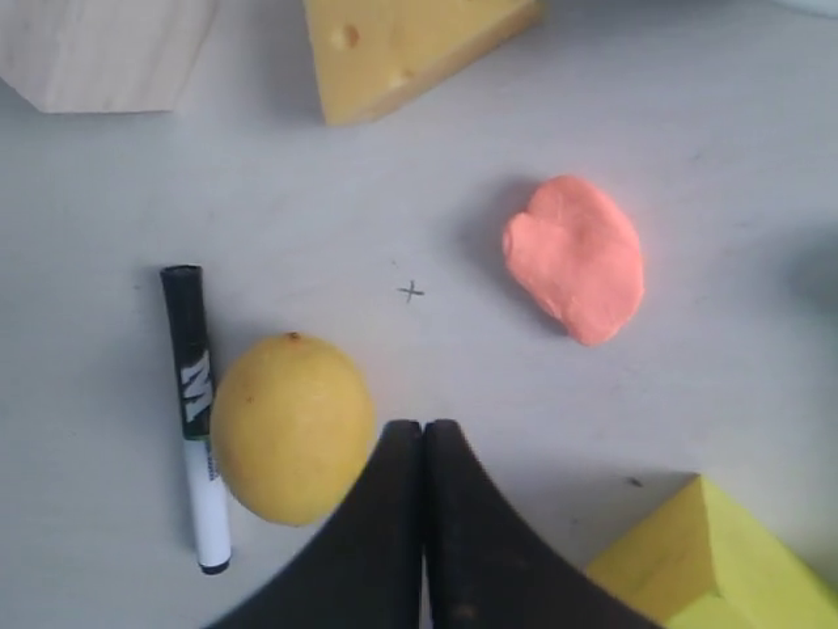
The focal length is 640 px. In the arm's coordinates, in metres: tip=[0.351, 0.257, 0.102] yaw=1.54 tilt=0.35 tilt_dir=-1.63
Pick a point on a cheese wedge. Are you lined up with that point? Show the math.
Cheese wedge: pixel (382, 51)
Going straight down, the gripper lands at: (528, 289)
Gap right in the picture ≈ -0.048 m
Gap up in the picture ≈ 0.074 m
Picture right, in the arm's axes = (cos(yaw), sin(yaw)) = (cos(1.54), sin(1.54)) = (0.031, 1.000)
Picture up, in the arm's axes = (-sin(yaw), cos(yaw)) = (-1.000, 0.031)
Move = gap right × picture right + gap up × picture up = -0.048 × (0.031, 1.000) + 0.074 × (-1.000, 0.031) = (-0.075, -0.046) m
New position = tip + move = (0.351, 0.257) + (-0.075, -0.046) = (0.276, 0.211) m
Length of the move = √((-0.075)² + (-0.046)²) = 0.088 m
Lined up (within 0.02 m)? 0.088 ≥ 0.02, so no
